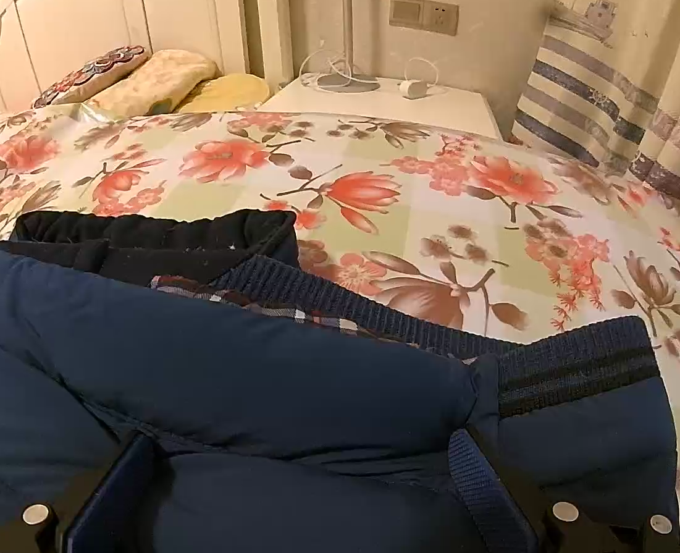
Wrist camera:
> Guess how far the floral bedsheet seen at 425,183 is from the lens.
26.8 cm
> need distance the floral bedsheet seen at 425,183 to point 61,517
27.4 cm
> Would point 168,412 be more than 7 cm from the camera in this shot? Answer yes or no.
yes
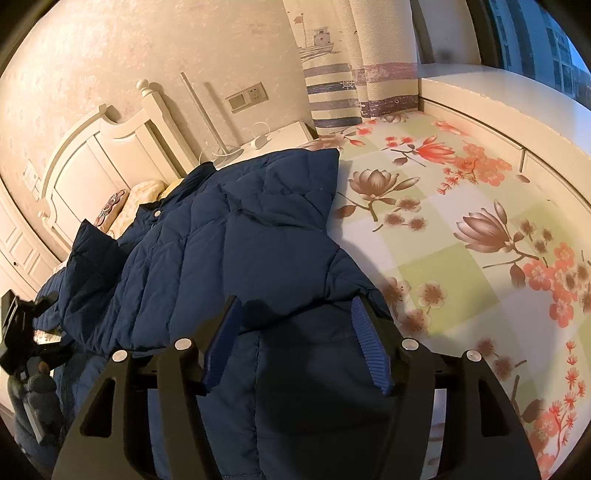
> Guess how far the flowered bedsheet seen at 461,221 is from the lens.
14.9 cm
> need distance the large navy quilted jacket seen at 236,251 to the nightstand seen at 273,136
85.8 cm
> Would the large navy quilted jacket seen at 236,251 be more than 10 cm from the camera in this shot? Answer yes or no.
yes
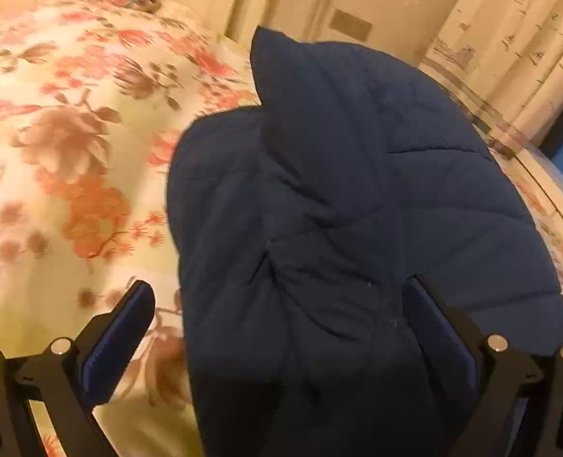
> Guess how far point 52,270 is from the lens.
12.9 cm
> need distance point 37,335 to point 52,270
3.9 cm
> Would point 68,179 be more than 7.9 cm from the camera in this shot? Answer yes or no.
yes
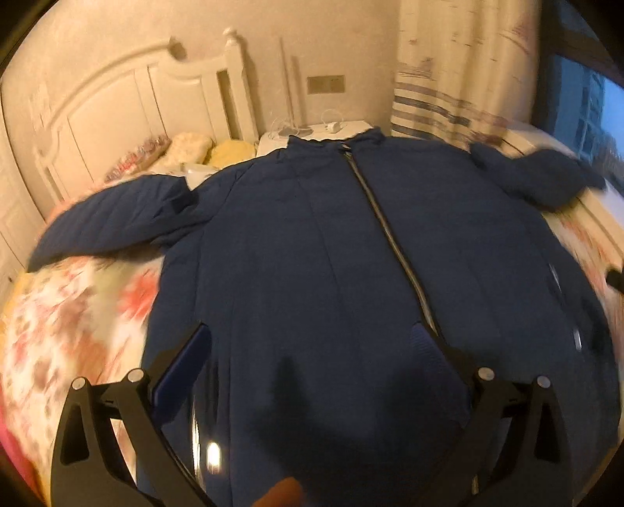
> Guess how far point 436,229 is from the lens.
25.3 cm
> need distance point 113,279 to the navy puffer jacket seen at 312,242
26.7 cm
> Would point 113,279 be more than 40 cm from the camera in this shot? Answer yes or no.
no
